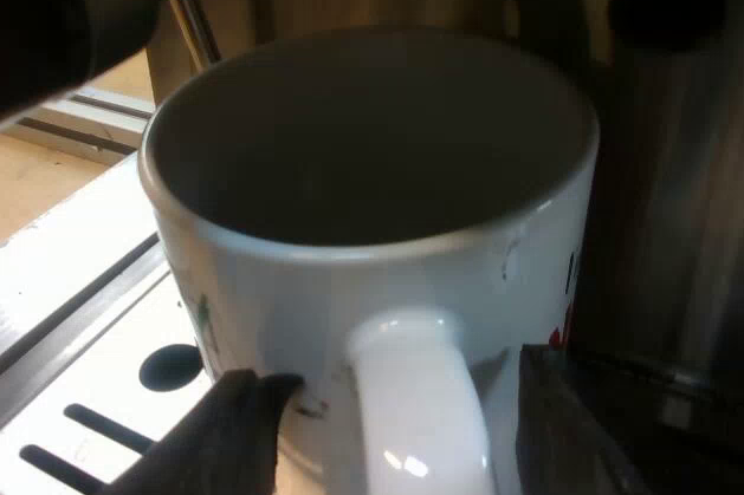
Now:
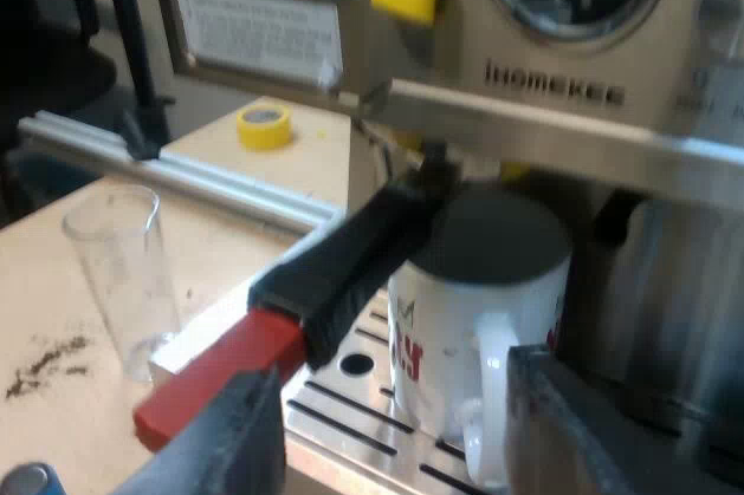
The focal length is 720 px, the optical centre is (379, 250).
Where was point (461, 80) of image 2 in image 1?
out of view
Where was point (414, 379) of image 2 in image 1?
hidden
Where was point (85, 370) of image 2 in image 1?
out of view
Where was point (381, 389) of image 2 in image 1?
hidden
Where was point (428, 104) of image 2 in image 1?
out of view
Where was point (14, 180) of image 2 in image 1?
out of view
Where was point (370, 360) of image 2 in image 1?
[202, 357]
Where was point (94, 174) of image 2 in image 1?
out of view
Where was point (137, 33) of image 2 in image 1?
out of view
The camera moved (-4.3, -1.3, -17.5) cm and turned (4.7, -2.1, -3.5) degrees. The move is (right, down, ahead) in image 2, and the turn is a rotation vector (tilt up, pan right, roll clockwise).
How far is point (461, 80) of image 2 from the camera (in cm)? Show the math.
Same point in image 1: out of view, so can't triangulate
Depth ≈ 21.2 cm
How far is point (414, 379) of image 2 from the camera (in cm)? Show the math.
Same point in image 1: hidden, so can't triangulate
Depth ≈ 33.3 cm
